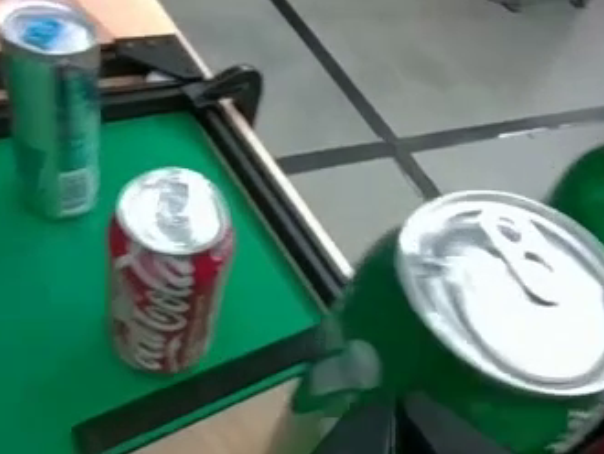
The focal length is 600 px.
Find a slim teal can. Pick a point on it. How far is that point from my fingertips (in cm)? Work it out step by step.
Where the fingertips would meet: pixel (403, 418), depth ≈ 10.9 cm
Slim teal can: pixel (53, 103), depth ≈ 33.8 cm
Ahead = object depth − fingertip depth = 33.8 − 10.9 = 22.9 cm
Right of the fingertips ≈ -17.7 cm
Down from the fingertips ≈ -14.0 cm
Straight-line distance = √(ahead² + right² + down²) = √(22.9² + (-17.7)² + (-14.0)²) = 32.2 cm
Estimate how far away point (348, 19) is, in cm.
228.3
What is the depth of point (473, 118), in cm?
217.8
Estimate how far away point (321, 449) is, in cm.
8.0
